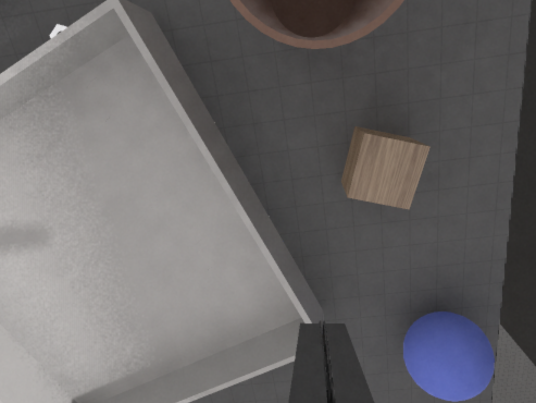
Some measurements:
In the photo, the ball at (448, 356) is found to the right of the gripper.
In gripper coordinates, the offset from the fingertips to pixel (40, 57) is 15.3 cm left, 10.2 cm up and 10.9 cm forward.
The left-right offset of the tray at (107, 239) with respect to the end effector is 16.3 cm left.
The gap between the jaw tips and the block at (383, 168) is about 12.5 cm.
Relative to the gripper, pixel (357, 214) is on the right.
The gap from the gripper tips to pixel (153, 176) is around 19.3 cm.
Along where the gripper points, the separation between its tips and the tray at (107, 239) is 15.1 cm.
